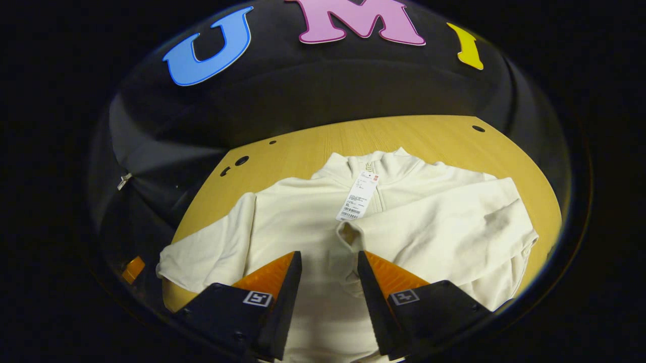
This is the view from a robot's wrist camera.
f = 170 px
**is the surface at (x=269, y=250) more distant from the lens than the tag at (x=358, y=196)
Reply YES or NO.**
NO

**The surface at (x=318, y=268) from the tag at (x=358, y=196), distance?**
A string stretched from the surface at (x=318, y=268) to the tag at (x=358, y=196) would measure 14.5 cm.

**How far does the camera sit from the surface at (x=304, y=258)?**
In this image, the depth of the surface at (x=304, y=258) is roughly 19.9 cm.

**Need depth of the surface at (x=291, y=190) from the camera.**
Along the camera's viewing axis, the surface at (x=291, y=190) is 30.4 cm out.

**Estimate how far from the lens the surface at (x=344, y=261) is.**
Measured from the camera, the surface at (x=344, y=261) is 17.8 cm away.

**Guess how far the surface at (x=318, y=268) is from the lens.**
The z-distance from the camera to the surface at (x=318, y=268) is 18.5 cm.

